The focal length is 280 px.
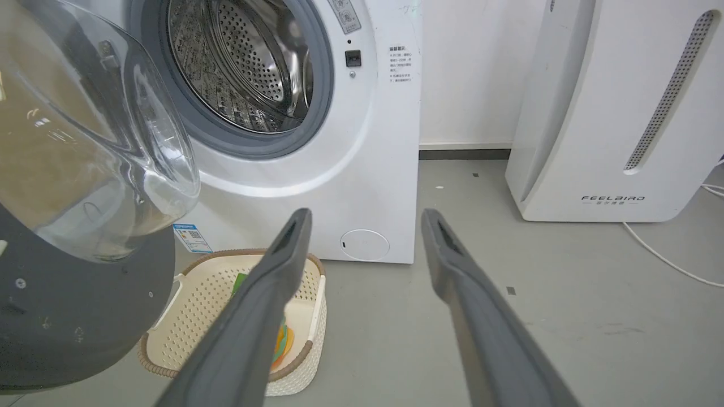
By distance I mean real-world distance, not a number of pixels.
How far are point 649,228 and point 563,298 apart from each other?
35.5cm

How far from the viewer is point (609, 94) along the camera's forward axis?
1.626 feet

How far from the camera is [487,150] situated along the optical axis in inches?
38.91

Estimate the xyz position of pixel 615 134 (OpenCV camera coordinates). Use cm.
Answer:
(51.2, -13.3, 54.2)

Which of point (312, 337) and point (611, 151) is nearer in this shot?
point (312, 337)

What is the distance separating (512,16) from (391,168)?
1.974ft

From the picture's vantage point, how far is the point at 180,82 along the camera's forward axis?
1.709 ft

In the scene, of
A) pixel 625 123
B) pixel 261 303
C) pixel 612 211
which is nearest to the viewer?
pixel 261 303

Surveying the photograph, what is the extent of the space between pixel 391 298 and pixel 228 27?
794 mm

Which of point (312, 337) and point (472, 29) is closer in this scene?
point (312, 337)

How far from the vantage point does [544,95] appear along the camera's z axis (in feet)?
2.002

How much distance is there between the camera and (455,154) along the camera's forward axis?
3.329ft

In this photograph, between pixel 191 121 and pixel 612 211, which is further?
pixel 612 211

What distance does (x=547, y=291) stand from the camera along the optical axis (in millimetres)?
601

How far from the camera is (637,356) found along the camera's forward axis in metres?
0.475

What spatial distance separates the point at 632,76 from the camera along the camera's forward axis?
18.35 inches

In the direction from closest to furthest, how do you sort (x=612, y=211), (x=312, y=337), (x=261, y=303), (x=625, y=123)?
(x=261, y=303) < (x=312, y=337) < (x=625, y=123) < (x=612, y=211)

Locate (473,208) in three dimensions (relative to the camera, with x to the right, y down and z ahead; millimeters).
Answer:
(338, 24, 834)

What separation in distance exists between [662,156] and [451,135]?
54.2 centimetres

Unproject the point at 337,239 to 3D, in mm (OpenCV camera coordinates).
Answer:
(-53, 91, 640)

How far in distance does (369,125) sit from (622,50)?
44.7cm

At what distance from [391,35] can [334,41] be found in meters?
0.084

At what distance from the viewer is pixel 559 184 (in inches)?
25.60
